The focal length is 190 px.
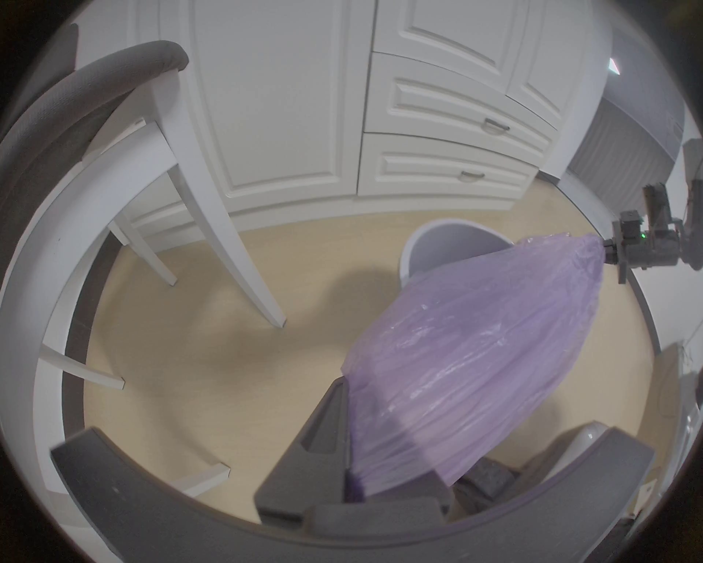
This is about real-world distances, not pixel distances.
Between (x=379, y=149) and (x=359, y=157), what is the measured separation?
5.5 cm

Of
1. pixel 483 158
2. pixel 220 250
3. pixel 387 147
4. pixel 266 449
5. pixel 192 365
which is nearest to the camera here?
pixel 220 250

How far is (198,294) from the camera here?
0.41 m

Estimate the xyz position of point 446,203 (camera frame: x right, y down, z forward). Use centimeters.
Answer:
(35.4, -29.2, 62.8)

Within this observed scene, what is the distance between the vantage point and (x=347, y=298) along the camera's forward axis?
1.437 feet

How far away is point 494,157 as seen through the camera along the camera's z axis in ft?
1.51

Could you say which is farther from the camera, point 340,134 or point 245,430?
point 340,134

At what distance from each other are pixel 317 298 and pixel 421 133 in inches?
19.30

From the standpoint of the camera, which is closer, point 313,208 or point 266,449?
point 266,449

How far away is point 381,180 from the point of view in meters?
0.50

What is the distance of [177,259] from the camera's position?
18.61 inches

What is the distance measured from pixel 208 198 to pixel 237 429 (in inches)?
15.26

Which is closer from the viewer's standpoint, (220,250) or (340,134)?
(220,250)

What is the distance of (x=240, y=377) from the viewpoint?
1.058ft

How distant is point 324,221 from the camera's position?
0.58m

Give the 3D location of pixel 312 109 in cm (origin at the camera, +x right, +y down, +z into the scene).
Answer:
(-8.0, -35.9, 30.6)

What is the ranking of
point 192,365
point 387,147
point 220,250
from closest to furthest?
point 220,250 → point 192,365 → point 387,147

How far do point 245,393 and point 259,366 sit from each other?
0.06m

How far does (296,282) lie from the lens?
1.486 feet

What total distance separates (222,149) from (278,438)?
602 mm

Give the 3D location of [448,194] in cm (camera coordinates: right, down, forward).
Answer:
(34.5, -31.2, 59.1)

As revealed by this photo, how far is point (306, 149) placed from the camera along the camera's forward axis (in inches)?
15.04

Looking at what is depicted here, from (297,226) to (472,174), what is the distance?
0.60m
